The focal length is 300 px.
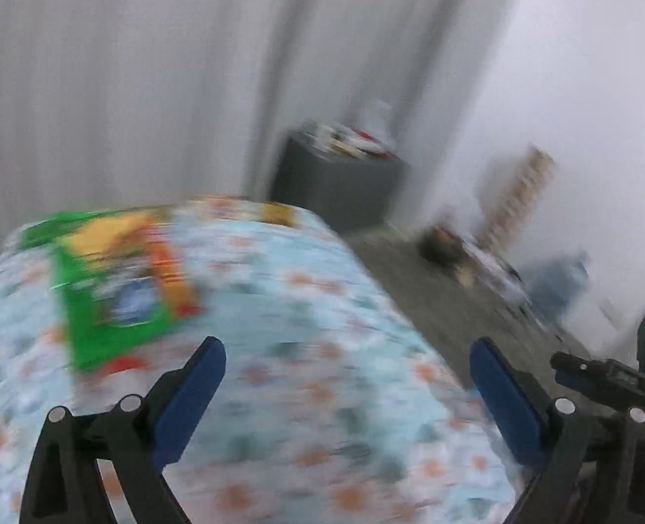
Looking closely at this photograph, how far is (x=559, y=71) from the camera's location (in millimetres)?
1029

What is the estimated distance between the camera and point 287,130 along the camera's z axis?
3.915 feet

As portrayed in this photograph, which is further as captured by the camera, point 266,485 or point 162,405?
point 266,485

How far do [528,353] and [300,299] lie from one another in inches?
48.94

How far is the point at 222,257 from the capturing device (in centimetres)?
37.6

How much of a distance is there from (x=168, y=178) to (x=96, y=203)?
33.2 centimetres

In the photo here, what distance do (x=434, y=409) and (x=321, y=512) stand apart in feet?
0.56

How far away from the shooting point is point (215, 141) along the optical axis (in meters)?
1.05

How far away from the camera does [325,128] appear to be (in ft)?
3.81

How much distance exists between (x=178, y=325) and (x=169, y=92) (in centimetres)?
93.2

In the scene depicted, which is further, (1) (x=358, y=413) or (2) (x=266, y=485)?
(1) (x=358, y=413)

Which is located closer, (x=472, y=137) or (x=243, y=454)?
(x=243, y=454)

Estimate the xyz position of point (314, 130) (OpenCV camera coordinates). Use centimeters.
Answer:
(-4.3, -58.6, 125.6)

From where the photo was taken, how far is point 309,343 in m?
0.32

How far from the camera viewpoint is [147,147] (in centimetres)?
92.7

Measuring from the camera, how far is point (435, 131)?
136.6 centimetres

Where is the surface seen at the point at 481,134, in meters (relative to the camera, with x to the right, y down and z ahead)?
(0.854, -0.694, 1.370)
